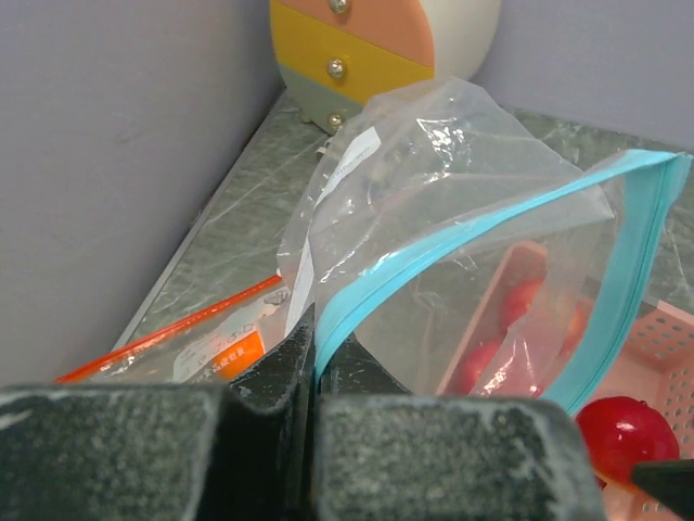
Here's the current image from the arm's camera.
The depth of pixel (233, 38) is 0.532 meters.
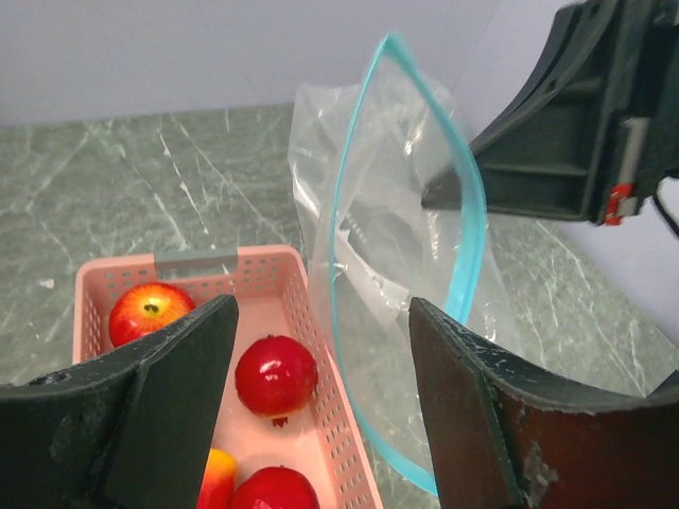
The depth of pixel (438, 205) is 0.219 meters.
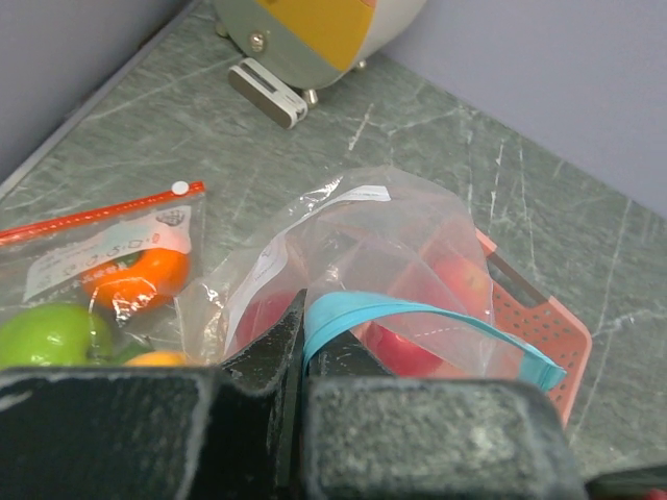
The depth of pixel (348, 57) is 0.445 meters.
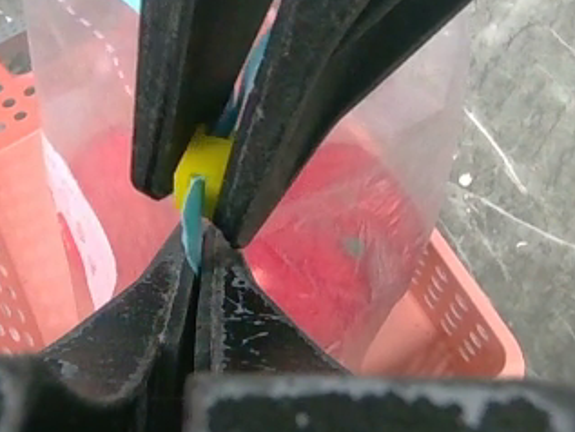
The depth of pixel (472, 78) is 0.432 meters.
